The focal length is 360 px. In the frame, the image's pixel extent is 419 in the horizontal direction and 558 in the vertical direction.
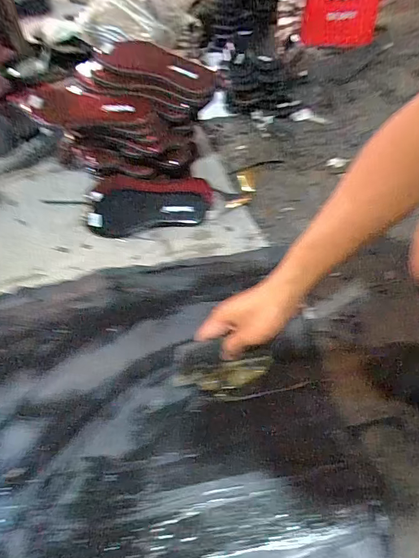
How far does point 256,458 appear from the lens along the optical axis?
467 millimetres

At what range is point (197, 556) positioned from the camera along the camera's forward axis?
390 mm

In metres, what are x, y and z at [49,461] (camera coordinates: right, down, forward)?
(-0.216, 0.250, 0.472)

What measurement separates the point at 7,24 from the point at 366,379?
55.83 inches

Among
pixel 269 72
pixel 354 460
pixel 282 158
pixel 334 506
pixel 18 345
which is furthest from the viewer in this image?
pixel 269 72

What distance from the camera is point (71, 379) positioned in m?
0.546

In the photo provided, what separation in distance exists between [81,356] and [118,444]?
157mm

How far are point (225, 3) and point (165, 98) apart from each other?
790 mm

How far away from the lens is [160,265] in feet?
2.234

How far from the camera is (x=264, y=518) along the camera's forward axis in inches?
16.28

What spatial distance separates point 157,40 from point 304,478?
1.274 metres

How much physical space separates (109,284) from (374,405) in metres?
0.469

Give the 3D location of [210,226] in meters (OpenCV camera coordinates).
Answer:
(0.004, -0.099, 0.745)

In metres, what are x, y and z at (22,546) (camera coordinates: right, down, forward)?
(-0.223, 0.322, 0.406)

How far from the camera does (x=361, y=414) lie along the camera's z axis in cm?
49.5

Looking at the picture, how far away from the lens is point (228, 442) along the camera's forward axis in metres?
0.482

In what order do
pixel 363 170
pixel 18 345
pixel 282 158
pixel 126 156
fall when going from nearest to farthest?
1. pixel 363 170
2. pixel 18 345
3. pixel 126 156
4. pixel 282 158

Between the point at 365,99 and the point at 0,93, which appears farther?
the point at 365,99

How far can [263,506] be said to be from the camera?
42.3 centimetres

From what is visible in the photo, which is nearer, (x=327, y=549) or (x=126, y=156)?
(x=327, y=549)

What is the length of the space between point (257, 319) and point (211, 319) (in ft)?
0.216

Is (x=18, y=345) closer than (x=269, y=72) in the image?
Yes

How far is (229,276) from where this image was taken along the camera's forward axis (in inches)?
25.97
